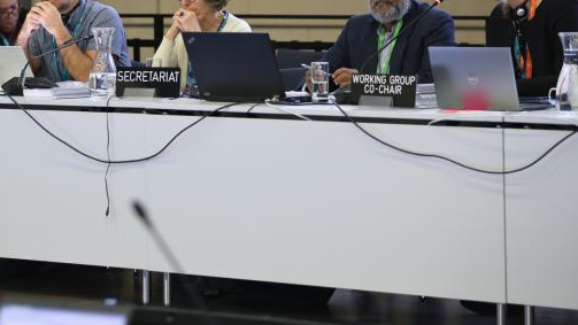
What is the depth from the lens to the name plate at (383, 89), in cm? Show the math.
Edges: (350, 90), (416, 92)
Actual size across the view ≈ 19.3 cm
Size in the image = √((416 - 350)² + (92 - 90)²) = 66 px
Focal length ≈ 1850 px
Distance = focal length × actual size / size in the image = 1850 × 19.3 / 66 = 541.0 cm
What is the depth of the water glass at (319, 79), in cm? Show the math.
Edges: (319, 61), (320, 102)
Actual size across the view ≈ 12.5 cm
Size in the image = √((320 - 319)² + (102 - 61)²) = 41 px
Distance = focal length × actual size / size in the image = 1850 × 12.5 / 41 = 564.0 cm
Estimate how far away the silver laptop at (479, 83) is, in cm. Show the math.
Edges: (433, 80), (517, 80)
Actual size across the view ≈ 23.5 cm
Size in the image = 517 - 433 = 84 px
Distance = focal length × actual size / size in the image = 1850 × 23.5 / 84 = 517.6 cm
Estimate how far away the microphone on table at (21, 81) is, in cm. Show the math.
Edges: (2, 89), (87, 39)
Actual size across the view ≈ 33.6 cm
Size in the image = √((87 - 2)² + (89 - 39)²) = 99 px
Distance = focal length × actual size / size in the image = 1850 × 33.6 / 99 = 627.9 cm
